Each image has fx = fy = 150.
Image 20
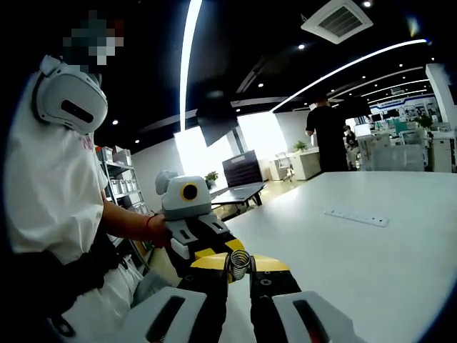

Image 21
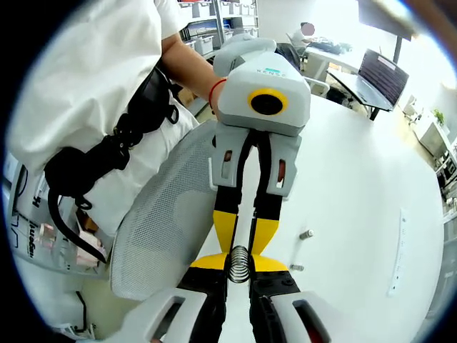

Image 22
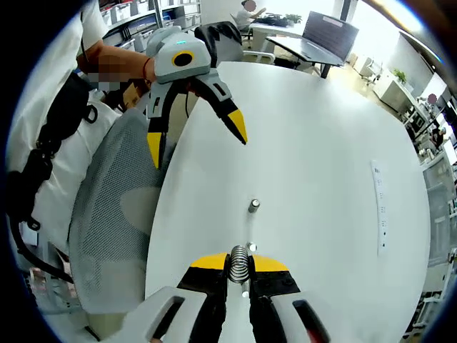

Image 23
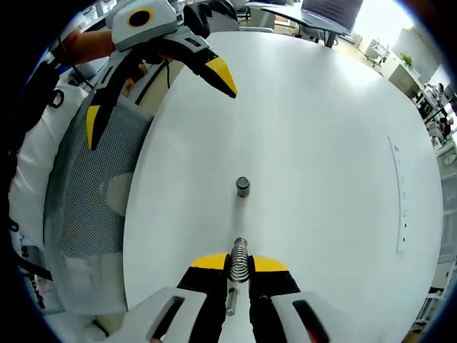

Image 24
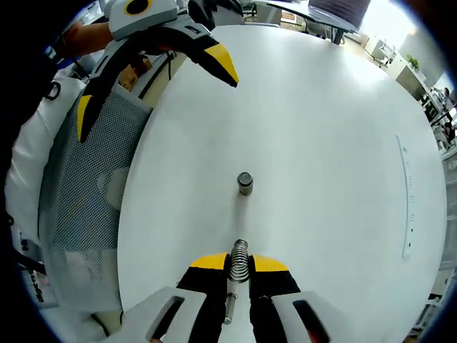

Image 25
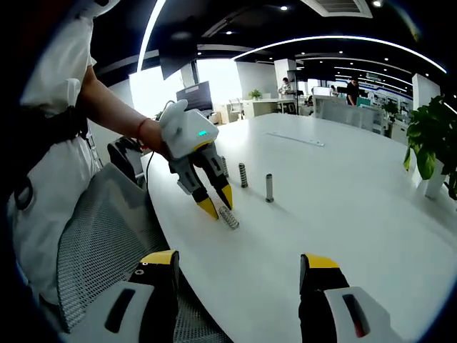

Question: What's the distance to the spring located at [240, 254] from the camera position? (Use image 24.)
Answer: 4.2 in

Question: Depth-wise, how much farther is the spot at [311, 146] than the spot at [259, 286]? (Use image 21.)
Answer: 13.9 in

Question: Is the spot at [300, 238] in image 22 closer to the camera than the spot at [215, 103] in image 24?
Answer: no

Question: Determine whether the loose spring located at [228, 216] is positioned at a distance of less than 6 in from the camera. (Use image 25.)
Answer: no

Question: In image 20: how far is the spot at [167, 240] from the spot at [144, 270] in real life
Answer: 77.2 in

